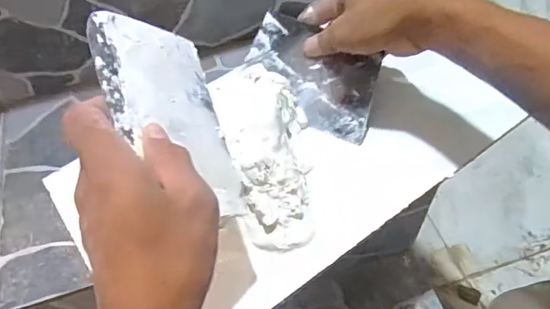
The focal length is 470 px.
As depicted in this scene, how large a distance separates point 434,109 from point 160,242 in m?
0.326

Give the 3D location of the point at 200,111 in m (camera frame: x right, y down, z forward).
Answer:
(-0.053, -0.031, 0.330)

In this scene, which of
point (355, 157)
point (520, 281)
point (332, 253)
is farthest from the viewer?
point (520, 281)

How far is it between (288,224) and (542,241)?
63.4 centimetres

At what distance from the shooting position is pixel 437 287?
2.487 feet

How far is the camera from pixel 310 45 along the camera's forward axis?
1.466 feet

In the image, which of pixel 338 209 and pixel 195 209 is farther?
pixel 338 209

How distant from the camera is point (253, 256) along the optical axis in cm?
37.6

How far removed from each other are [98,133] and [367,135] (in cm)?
26.7

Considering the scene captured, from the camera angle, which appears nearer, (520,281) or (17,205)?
(17,205)

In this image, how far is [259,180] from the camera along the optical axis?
376 mm

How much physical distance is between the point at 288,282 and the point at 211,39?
0.297m

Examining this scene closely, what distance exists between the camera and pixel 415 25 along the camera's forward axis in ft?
1.150

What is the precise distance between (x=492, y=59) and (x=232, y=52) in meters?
0.307

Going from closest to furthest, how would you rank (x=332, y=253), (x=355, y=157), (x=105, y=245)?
(x=105, y=245) < (x=332, y=253) < (x=355, y=157)

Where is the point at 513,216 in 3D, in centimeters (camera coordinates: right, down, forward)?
(43.7, 11.5, 86.1)

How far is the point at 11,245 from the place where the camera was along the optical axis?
16.32 inches

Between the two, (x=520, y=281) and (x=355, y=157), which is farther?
(x=520, y=281)

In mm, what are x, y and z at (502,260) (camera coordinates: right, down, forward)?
(390, 182, 807)

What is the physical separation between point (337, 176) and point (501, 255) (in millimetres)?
539

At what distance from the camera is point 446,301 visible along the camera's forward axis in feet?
2.438

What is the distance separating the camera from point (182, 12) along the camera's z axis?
0.486 m

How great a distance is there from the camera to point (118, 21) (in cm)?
30.7
